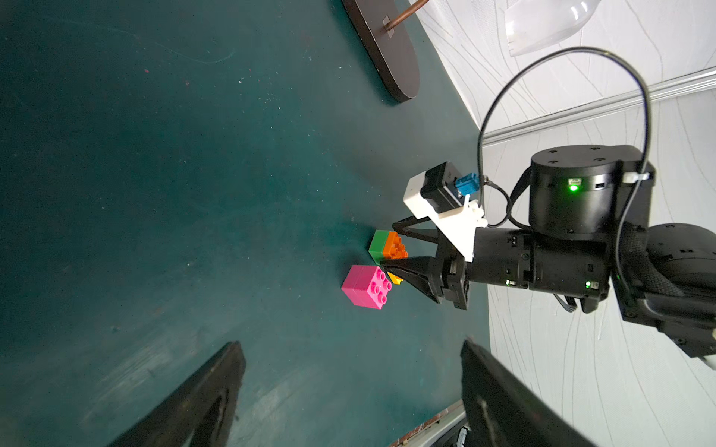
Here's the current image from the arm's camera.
The side offset from the fingertips to the orange brick located at (x=395, y=246) works out to 4.9 centimetres right.
In the pointing direction, the distance still to close between the jaws and the orange brick located at (x=395, y=246) is 19.3 centimetres.
